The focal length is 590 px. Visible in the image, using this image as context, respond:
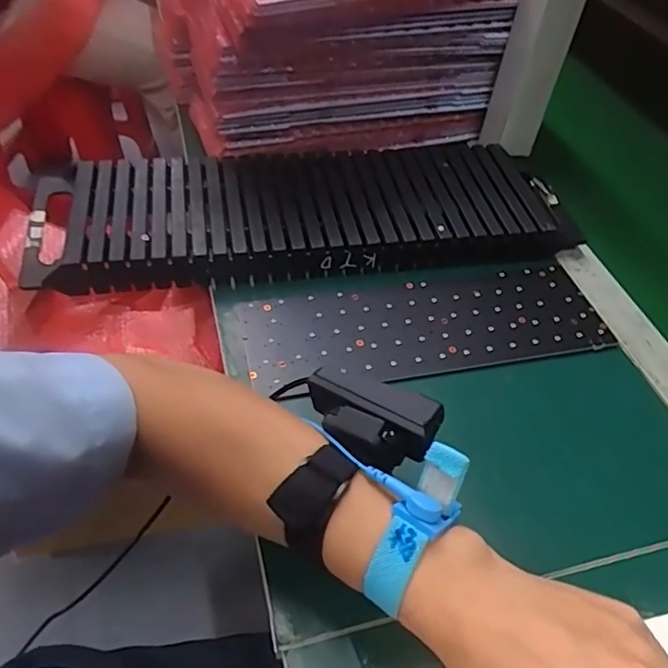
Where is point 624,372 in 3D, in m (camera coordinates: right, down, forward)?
(0.217, 0.029, 0.438)

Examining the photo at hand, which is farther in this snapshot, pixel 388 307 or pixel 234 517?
pixel 388 307

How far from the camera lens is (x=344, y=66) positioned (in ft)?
1.759

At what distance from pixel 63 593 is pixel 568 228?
101.6 centimetres

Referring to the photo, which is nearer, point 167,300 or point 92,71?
point 167,300

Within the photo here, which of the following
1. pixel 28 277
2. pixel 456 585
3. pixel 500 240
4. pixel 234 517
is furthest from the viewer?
pixel 500 240

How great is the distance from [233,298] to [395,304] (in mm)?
129

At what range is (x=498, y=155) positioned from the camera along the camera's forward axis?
0.592 metres

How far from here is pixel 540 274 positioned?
503mm

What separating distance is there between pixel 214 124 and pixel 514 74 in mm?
286

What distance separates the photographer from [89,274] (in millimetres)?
440

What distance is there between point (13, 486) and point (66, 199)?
34.1 centimetres

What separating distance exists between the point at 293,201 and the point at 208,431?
9.53 inches

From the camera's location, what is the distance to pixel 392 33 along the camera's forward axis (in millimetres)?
515

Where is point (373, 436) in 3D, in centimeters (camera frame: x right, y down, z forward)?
(1.9, 5.0, 28.7)

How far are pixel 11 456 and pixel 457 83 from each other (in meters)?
0.526

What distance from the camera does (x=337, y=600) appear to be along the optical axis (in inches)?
12.75

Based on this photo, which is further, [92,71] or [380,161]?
[92,71]

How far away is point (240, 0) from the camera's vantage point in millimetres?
441

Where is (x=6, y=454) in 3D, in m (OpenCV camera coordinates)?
(-0.137, 0.050, 0.245)

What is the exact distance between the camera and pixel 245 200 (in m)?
0.495

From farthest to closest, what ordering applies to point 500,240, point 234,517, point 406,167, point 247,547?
point 247,547 → point 406,167 → point 500,240 → point 234,517

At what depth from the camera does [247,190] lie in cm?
50.2
